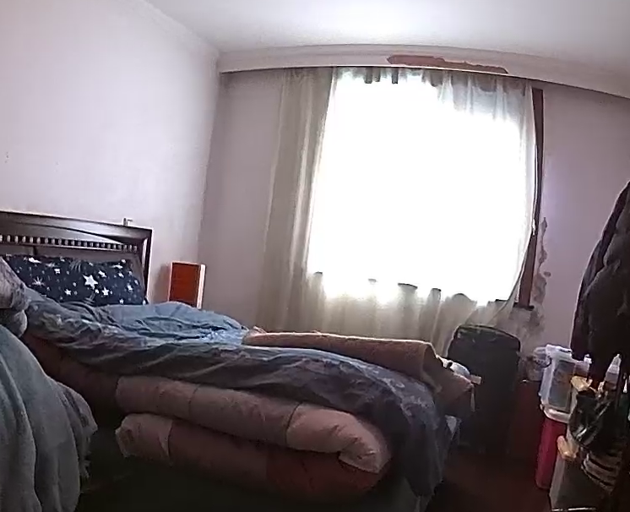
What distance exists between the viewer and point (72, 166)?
2.720m

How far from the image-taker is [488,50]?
332.5 centimetres

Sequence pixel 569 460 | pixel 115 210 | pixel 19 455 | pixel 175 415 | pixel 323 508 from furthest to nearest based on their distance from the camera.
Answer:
pixel 115 210, pixel 569 460, pixel 175 415, pixel 323 508, pixel 19 455

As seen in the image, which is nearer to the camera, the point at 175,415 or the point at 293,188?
the point at 175,415

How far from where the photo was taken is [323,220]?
370.8 cm

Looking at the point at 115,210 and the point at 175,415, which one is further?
the point at 115,210

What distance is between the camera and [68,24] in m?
2.552

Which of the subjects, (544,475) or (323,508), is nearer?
(323,508)

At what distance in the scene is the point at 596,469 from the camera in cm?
180.9

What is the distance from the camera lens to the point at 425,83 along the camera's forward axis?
3.571 m

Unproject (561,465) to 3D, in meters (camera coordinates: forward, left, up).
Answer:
(2.184, -1.246, -0.932)

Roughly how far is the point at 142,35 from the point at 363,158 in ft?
5.699

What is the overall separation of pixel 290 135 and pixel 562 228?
2037mm

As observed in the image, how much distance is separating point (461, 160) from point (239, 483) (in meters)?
3.014

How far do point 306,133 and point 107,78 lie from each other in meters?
1.488

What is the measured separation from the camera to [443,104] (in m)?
3.518

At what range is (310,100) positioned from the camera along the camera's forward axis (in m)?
3.826

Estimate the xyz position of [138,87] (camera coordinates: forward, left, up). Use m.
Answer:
(3.184, 1.104, 1.167)

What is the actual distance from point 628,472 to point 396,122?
2804 millimetres

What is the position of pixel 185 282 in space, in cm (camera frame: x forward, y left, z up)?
(350.3, 89.2, -17.3)

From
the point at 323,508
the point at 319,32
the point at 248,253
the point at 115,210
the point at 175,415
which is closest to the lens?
the point at 323,508

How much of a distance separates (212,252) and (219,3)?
1.899 m

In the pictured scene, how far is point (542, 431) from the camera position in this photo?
2611mm
